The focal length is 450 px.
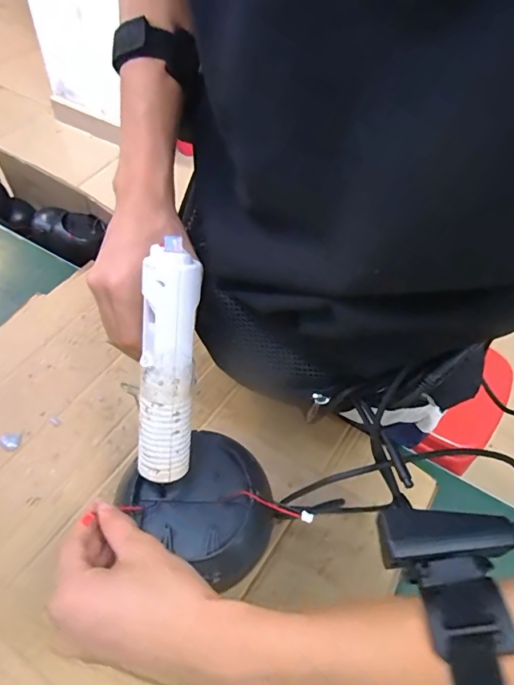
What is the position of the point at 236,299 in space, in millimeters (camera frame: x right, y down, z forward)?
(-16, -33, 350)

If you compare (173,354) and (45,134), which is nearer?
(173,354)

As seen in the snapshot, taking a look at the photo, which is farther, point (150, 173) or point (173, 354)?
point (150, 173)

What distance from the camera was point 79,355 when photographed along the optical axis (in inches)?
20.49

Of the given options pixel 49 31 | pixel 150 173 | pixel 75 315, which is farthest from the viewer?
pixel 49 31

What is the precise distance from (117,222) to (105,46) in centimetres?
176.6

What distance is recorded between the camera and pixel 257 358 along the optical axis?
36.8 cm

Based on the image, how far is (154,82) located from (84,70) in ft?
5.582

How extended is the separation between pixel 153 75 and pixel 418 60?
231 millimetres

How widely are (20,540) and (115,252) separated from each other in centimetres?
27.7

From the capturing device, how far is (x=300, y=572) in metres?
0.415

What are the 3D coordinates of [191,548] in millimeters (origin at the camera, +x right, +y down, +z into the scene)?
(-50, 158, 347)

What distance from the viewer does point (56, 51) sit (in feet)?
5.470

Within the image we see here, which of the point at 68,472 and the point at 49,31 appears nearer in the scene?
the point at 68,472

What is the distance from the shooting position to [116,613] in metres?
0.230

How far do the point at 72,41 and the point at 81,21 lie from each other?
0.076 meters

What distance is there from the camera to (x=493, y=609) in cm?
20.4

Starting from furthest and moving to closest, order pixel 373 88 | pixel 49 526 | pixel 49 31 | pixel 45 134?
pixel 45 134, pixel 49 31, pixel 49 526, pixel 373 88

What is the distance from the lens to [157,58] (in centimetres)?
33.6

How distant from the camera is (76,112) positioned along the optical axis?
1.857 meters

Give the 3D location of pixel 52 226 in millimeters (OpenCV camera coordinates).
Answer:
(-462, -261, 1020)

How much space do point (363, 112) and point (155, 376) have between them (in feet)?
0.657

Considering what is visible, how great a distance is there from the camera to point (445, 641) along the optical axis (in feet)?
0.663
